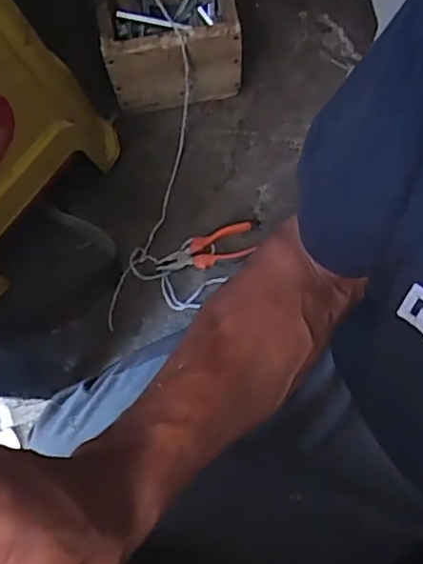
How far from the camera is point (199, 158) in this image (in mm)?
935

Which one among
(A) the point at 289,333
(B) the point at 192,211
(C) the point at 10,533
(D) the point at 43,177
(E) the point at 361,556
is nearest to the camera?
(C) the point at 10,533

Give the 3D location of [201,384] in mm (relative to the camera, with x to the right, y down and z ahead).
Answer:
(-5, 55, 325)

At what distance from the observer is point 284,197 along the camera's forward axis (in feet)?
3.020

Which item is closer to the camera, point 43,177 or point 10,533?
point 10,533

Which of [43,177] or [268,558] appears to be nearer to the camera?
[268,558]

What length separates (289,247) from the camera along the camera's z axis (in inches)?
15.81

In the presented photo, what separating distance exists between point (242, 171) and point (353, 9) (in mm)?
367

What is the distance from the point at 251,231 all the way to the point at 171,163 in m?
0.172

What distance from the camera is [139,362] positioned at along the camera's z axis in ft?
1.992

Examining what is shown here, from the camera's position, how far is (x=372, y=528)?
0.552m

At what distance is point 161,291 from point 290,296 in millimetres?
510

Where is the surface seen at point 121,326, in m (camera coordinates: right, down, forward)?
(-0.132, 0.064, 0.873)

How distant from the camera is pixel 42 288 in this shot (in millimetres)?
882

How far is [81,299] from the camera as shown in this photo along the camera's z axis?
876 mm

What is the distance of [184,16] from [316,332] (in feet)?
2.134

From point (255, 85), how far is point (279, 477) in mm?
652

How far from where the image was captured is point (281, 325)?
0.367 meters

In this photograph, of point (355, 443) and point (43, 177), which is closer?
point (355, 443)

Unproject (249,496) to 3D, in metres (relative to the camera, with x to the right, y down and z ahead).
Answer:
(0.035, 0.201, 0.569)

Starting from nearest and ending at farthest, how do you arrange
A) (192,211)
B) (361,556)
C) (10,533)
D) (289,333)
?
(10,533) < (289,333) < (361,556) < (192,211)

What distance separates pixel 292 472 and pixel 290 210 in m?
0.451

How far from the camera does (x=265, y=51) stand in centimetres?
98.8
